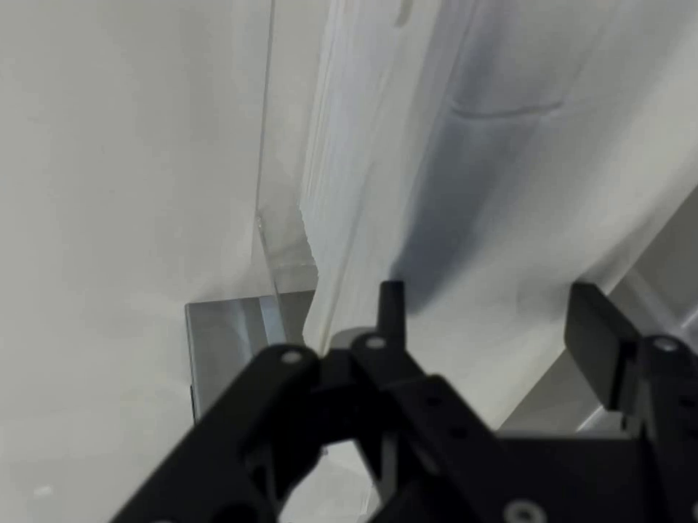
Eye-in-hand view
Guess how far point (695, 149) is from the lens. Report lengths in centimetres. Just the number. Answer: 12.7
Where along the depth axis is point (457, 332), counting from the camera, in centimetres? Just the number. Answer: 17.5
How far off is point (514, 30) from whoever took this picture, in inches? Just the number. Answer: 4.1
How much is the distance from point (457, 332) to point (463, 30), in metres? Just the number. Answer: 0.098
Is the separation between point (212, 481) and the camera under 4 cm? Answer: No
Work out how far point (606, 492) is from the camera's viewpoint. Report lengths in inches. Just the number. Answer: 3.1
